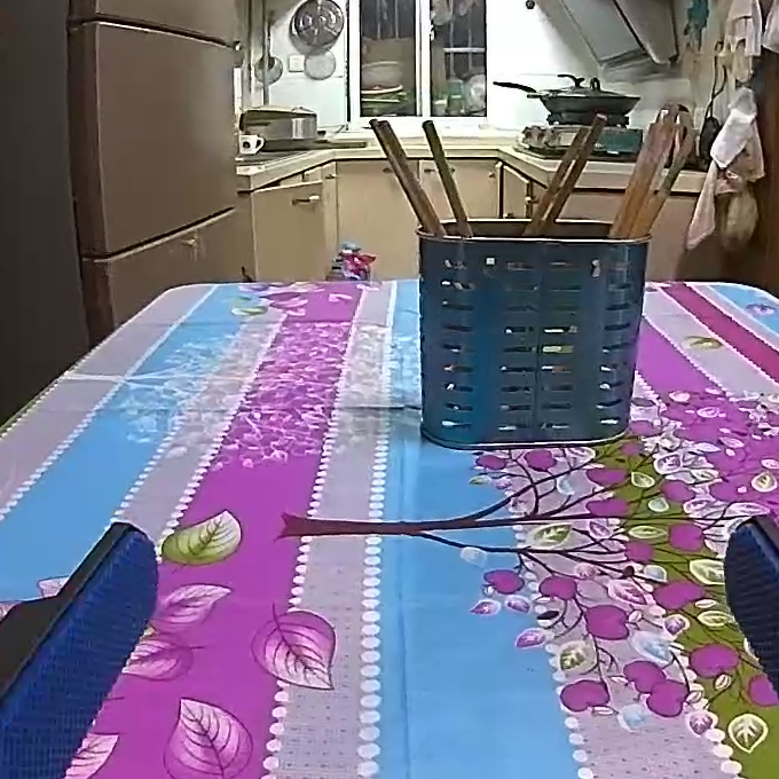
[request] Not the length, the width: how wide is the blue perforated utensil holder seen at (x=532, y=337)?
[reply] About 14.2 centimetres.
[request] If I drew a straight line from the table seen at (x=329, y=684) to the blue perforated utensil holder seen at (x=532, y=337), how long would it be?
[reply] About 25.3 centimetres.
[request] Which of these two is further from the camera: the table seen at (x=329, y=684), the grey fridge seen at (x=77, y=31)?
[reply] The grey fridge.
